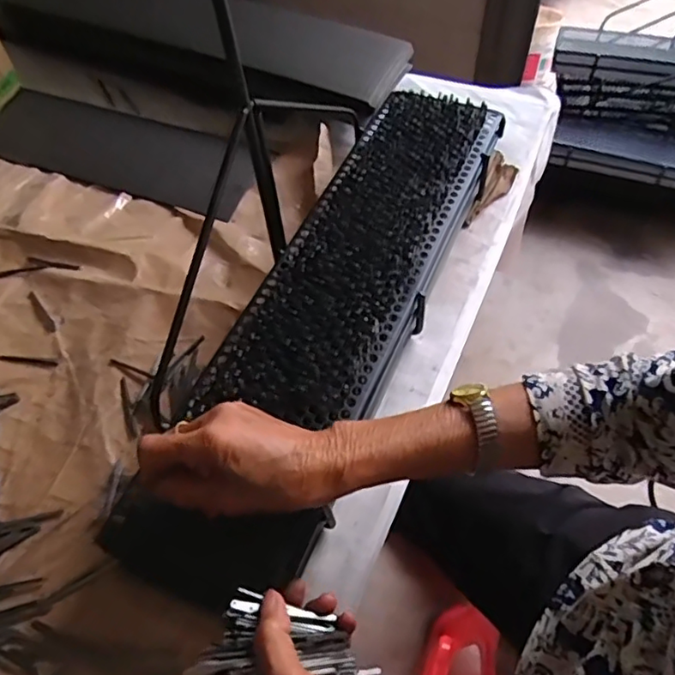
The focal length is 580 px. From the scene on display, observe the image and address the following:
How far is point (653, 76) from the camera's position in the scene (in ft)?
4.59

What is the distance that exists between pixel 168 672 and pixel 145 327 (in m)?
0.32

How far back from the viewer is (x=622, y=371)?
15.53 inches

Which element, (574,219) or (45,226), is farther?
(574,219)

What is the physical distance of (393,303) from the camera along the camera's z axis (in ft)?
1.75

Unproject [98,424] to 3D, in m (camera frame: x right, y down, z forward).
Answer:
(-0.226, 0.083, 0.552)

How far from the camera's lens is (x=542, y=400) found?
398 mm

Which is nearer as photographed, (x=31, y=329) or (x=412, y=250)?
(x=412, y=250)

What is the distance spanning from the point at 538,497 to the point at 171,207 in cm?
53.9

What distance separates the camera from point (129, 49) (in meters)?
0.85

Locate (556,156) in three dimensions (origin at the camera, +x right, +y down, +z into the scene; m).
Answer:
(0.530, -0.439, 1.407)

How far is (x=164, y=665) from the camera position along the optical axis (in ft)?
1.43

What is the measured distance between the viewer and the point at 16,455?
54.2cm

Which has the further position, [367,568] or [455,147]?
[455,147]

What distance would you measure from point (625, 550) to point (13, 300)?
0.65 metres

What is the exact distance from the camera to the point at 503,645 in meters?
0.54

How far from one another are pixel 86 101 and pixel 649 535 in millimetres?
901

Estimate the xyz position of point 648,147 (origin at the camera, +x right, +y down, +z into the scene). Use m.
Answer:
(0.759, -0.462, 1.413)

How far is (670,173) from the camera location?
54.16 inches

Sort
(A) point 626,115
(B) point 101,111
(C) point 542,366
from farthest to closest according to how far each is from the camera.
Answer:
1. (A) point 626,115
2. (C) point 542,366
3. (B) point 101,111

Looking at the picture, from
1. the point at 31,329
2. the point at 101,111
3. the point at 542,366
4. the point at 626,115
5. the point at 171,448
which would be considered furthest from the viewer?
the point at 626,115

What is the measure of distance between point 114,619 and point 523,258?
1.22m

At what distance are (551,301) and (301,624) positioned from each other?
3.892 ft
